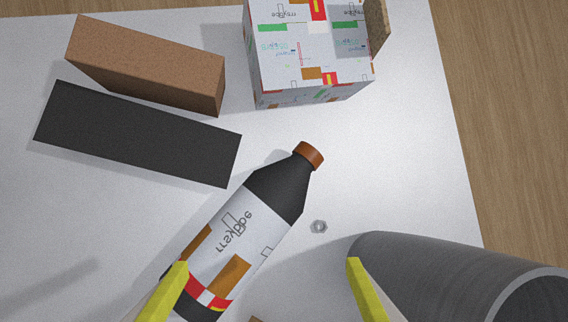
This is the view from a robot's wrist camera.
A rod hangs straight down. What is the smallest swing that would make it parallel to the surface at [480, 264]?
0 degrees
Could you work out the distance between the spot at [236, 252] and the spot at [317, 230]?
4 inches
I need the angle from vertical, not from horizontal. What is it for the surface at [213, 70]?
90 degrees
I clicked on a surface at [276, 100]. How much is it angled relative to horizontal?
90 degrees
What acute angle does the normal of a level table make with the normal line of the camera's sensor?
13 degrees
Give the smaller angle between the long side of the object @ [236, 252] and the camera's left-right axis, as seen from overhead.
49 degrees
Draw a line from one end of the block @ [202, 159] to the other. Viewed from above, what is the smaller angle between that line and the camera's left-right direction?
15 degrees
